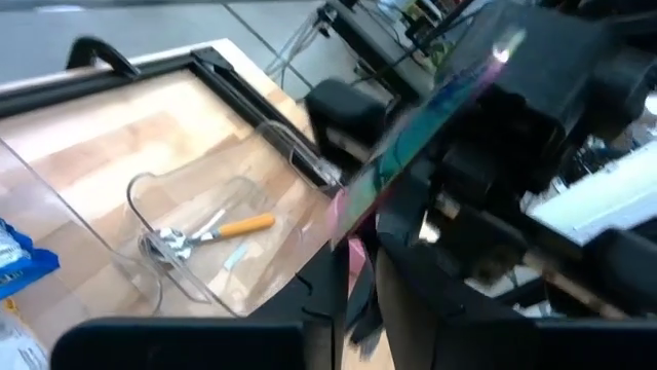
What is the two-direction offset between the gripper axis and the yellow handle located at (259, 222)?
The in-plane displacement from the gripper axis to the yellow handle located at (259, 222) amounts to 4.5 in to the left and 5.9 in down.

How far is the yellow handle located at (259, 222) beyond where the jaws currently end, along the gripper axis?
Looks like 12.9 in.

